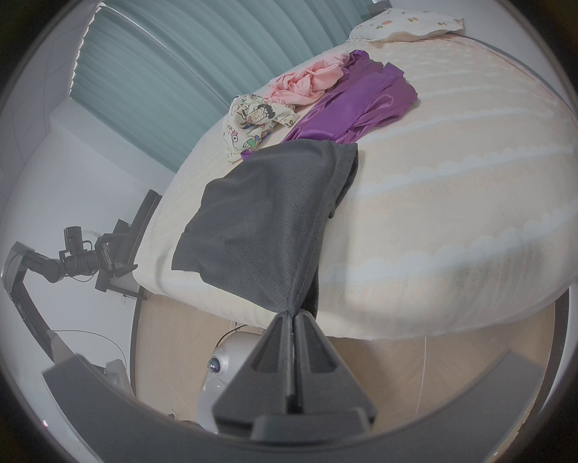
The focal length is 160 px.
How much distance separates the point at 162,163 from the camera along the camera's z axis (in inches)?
77.75

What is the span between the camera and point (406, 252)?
0.311 ft

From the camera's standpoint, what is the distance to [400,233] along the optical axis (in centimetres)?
10.3

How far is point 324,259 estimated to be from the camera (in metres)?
0.131

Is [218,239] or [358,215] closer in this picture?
[358,215]

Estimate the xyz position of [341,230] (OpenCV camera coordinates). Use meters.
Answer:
(0.046, -0.001, 0.133)

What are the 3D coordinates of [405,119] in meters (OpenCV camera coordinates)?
(0.146, -0.141, 0.141)

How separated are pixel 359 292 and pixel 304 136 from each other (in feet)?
0.611

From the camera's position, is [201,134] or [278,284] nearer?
[278,284]

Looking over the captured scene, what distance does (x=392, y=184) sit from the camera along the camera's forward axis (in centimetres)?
12.2

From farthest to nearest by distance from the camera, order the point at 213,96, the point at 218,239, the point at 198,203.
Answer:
the point at 213,96
the point at 198,203
the point at 218,239

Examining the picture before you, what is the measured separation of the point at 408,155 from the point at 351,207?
0.083 meters

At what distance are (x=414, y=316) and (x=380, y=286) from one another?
0.035 metres

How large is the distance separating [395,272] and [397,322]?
3.9 cm

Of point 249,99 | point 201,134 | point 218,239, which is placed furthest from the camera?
point 201,134

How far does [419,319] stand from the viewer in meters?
0.082

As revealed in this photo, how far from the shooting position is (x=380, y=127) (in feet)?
0.517

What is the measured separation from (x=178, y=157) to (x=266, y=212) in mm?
2662

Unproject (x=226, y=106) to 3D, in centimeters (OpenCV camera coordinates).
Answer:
(-67.7, -135.2, 134.6)

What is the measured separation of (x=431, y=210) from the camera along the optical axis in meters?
0.094

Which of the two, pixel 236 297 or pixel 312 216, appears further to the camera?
pixel 236 297

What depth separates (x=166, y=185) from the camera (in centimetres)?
208.2

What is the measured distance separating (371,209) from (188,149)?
2.529 m
